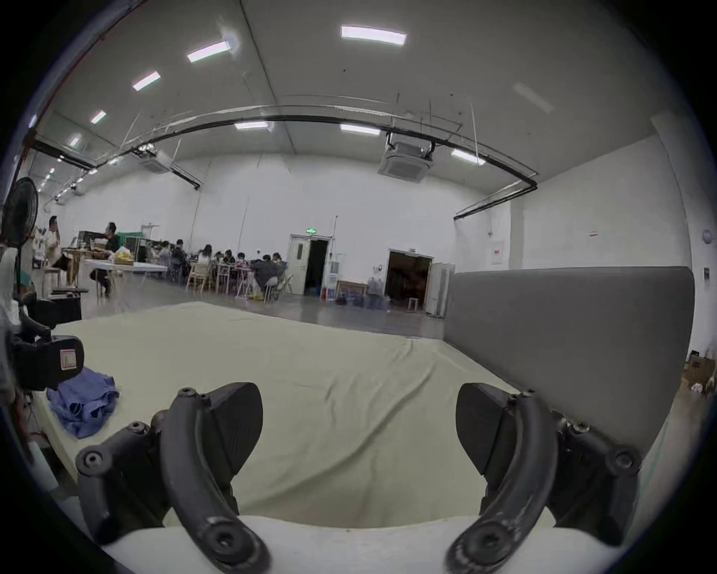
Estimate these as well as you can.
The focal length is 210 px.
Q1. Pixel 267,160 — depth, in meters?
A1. 6.766 meters

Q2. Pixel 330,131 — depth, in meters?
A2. 5.465 meters

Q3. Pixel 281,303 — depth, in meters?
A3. 5.128 meters

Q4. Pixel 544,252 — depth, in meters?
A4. 5.245 meters

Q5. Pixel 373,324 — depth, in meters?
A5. 4.456 meters

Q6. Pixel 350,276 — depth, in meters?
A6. 7.201 meters

